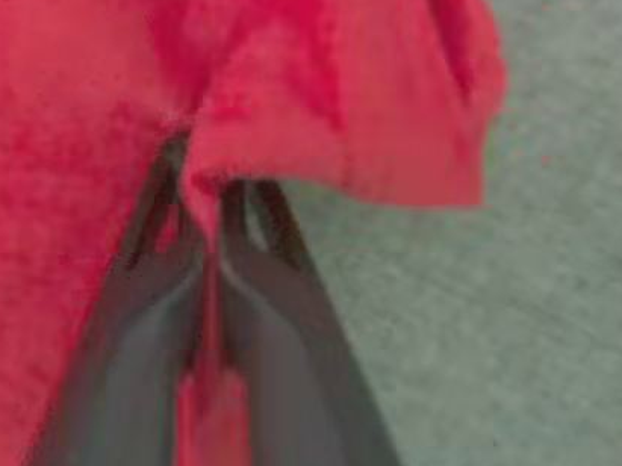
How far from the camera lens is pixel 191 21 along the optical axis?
8.9 cm

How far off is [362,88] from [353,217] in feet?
0.06

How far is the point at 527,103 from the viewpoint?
10.0 centimetres

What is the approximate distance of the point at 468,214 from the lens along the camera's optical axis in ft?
0.34

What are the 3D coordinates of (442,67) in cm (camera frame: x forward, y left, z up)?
(9.5, -1.6, 2.1)

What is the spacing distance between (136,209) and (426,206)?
0.125 feet

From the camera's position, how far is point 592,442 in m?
0.12

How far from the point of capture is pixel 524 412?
11.5cm

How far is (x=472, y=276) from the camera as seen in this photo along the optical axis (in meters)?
0.11

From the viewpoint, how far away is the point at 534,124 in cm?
10.1

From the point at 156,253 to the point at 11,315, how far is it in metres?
0.03

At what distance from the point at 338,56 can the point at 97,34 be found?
0.097 feet

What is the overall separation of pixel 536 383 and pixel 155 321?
0.207 feet

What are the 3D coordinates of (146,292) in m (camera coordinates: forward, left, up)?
(0.075, 0.017, -0.006)

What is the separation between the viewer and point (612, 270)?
11.1 centimetres

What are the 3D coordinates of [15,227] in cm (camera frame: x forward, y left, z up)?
(9.4, 3.8, 0.0)

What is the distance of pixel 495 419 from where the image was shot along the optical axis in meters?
0.12
